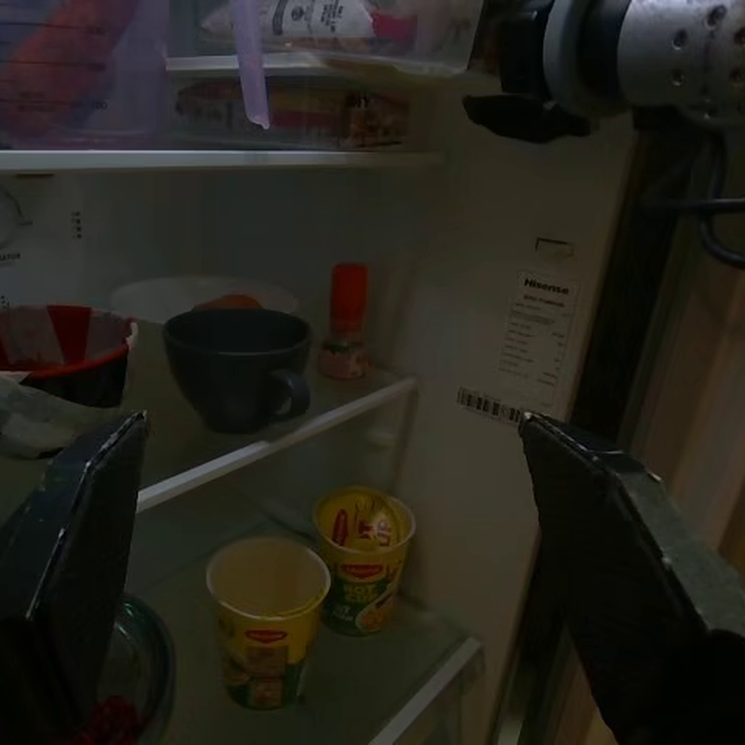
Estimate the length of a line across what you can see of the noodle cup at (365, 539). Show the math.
Actual size ≈ 12.0 cm
Edge pixels: (360, 486), (376, 631)
Size in the image = sqrt((376 - 360)^2 + (631 - 486)^2) = 146 px
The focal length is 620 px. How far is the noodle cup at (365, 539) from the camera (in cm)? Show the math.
Distance = focal length * actual size / size in the image = 620 * 12.0 / 146 = 51.0 cm
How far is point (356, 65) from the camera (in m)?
0.327
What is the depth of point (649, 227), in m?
0.378
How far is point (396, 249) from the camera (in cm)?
49.3
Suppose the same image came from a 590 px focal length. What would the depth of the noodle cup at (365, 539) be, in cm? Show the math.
Distance = focal length * actual size / size in the image = 590 * 12.0 / 146 = 48.5 cm
